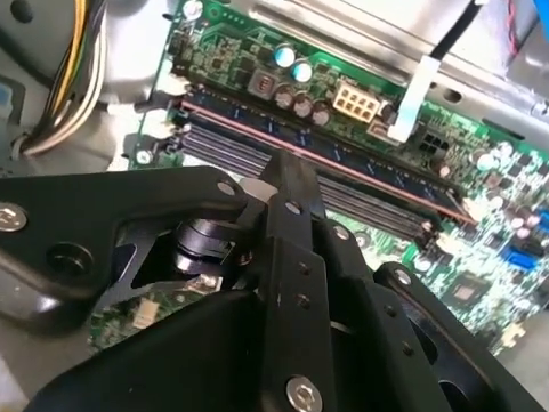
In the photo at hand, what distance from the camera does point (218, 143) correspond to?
0.207 metres

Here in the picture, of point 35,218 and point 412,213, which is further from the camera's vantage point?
point 412,213

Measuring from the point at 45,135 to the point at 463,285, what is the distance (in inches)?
8.99

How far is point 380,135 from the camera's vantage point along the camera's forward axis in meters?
0.202

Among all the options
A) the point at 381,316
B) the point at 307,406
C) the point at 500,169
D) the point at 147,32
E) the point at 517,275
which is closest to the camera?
the point at 307,406

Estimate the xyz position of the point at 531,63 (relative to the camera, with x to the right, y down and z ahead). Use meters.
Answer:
(0.112, -0.062, 0.194)

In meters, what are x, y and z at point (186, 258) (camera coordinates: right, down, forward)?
(-0.021, 0.012, 0.106)

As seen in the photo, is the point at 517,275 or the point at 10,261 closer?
the point at 10,261

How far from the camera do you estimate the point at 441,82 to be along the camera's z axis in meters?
0.209

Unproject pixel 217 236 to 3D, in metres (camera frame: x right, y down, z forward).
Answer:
(-0.013, 0.007, 0.106)

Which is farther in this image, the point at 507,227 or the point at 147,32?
the point at 507,227

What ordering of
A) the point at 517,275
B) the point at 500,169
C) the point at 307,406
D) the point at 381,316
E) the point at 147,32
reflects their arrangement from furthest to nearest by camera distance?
the point at 517,275 → the point at 500,169 → the point at 147,32 → the point at 381,316 → the point at 307,406

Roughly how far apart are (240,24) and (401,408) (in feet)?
0.538

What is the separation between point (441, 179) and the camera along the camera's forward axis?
0.219m

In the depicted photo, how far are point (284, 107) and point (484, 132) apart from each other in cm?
9.6

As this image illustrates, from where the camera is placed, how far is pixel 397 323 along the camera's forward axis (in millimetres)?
88

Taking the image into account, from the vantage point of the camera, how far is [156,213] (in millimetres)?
90

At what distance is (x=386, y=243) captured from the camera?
0.240 meters

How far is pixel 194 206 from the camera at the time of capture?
98mm

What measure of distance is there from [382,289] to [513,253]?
16.9 cm

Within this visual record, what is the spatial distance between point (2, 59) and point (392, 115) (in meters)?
0.177

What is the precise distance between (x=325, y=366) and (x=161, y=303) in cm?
20.3

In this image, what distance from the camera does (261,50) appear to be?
0.632 feet
